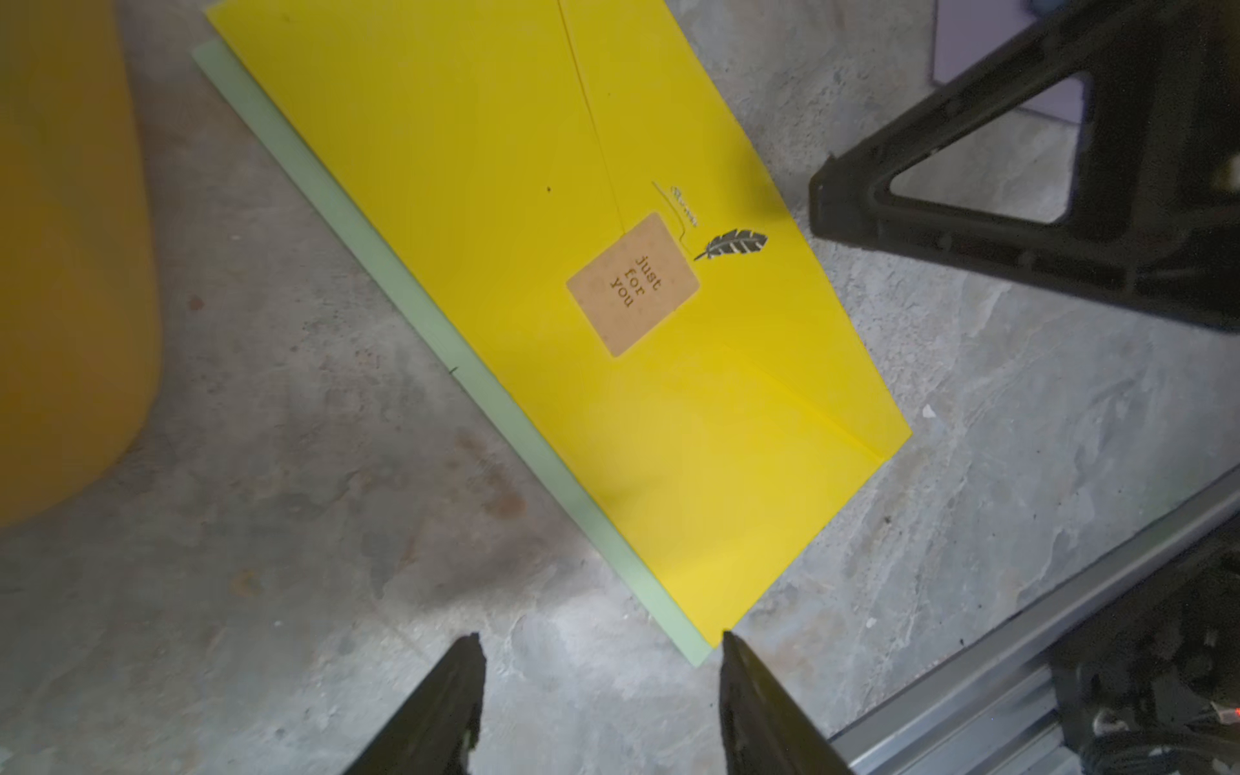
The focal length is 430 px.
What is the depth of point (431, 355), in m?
0.12
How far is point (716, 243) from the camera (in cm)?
14.4
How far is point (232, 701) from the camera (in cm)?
11.8
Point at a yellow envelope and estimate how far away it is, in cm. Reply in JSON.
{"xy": [506, 124], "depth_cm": 12.4}
